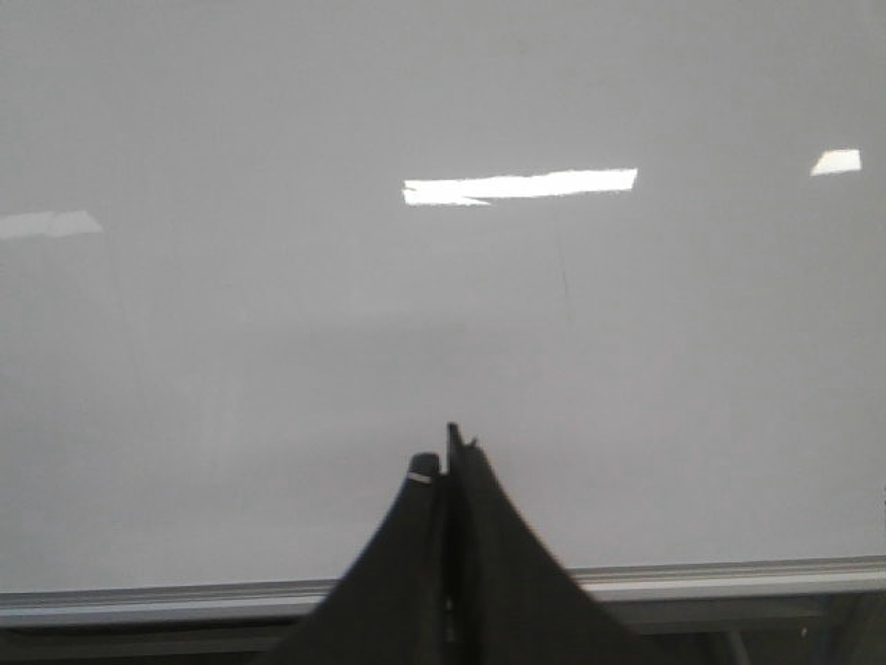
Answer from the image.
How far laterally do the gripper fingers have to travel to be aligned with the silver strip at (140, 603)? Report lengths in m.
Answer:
Left by 0.17 m
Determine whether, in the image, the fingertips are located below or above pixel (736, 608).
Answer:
Above
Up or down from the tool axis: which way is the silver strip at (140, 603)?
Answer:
Down
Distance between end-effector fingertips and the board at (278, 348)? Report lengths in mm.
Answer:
255 mm
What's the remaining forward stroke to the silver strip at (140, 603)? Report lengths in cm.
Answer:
20 cm
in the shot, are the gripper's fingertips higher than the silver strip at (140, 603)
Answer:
Yes
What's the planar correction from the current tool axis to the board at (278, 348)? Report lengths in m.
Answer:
Left by 0.09 m, down by 0.07 m
